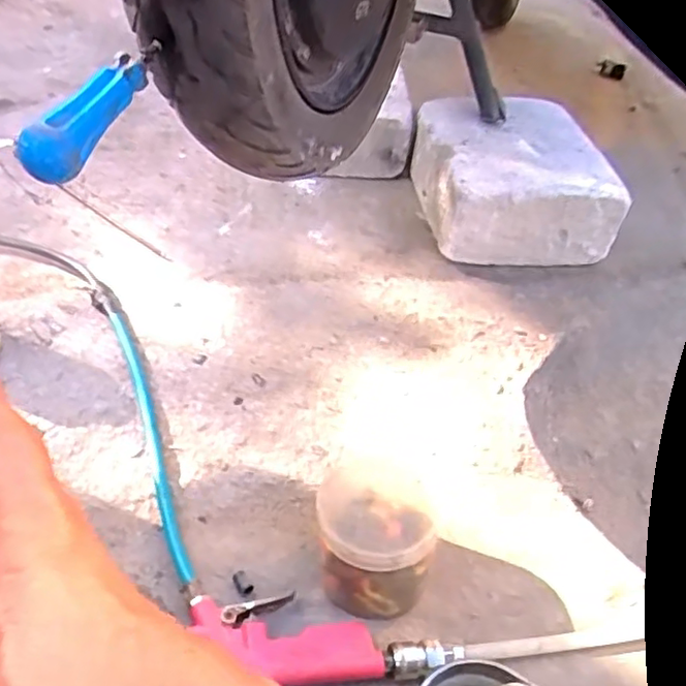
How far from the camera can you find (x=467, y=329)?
2.171ft

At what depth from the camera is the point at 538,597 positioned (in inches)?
18.82

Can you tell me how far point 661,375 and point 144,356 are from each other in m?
0.492

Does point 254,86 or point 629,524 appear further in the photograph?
point 629,524

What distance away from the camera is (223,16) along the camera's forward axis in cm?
30.4

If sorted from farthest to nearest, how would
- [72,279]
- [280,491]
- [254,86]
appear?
1. [72,279]
2. [280,491]
3. [254,86]

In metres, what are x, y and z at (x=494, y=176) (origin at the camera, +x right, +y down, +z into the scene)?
(0.163, -0.180, 0.706)

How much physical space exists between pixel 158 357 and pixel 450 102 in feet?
1.620

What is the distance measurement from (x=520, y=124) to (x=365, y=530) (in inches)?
22.04

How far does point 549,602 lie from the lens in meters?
0.476

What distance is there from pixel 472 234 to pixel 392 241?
3.73 inches

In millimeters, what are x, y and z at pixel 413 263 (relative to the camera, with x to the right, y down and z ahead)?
(80, -89, 737)

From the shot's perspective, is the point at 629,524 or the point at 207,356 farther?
the point at 207,356

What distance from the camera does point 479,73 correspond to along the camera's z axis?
76.6 centimetres

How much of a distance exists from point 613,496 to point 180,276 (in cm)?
46.3

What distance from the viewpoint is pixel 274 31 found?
341mm

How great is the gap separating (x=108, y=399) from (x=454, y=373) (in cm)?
31.3

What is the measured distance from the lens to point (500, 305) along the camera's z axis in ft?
2.293

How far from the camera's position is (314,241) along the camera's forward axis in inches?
29.41

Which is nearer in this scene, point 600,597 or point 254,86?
point 254,86

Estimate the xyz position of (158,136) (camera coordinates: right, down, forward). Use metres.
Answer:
(-0.249, -0.278, 0.883)

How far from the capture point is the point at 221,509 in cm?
50.7

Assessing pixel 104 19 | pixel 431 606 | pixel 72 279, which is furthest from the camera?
pixel 104 19
